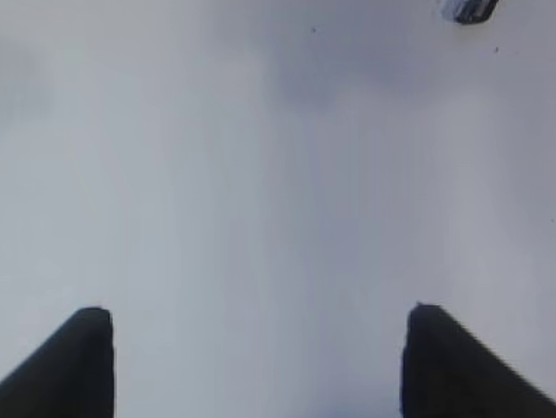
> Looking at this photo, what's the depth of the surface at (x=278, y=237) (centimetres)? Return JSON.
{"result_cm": 29.1}
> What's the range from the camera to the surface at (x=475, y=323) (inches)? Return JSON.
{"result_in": 12.2}
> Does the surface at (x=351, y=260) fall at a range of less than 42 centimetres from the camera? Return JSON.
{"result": true}
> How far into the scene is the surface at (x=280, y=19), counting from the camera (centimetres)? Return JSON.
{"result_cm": 27.8}
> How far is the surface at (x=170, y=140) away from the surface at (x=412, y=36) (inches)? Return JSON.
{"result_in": 4.3}
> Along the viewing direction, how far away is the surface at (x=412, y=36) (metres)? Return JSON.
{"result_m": 0.288}
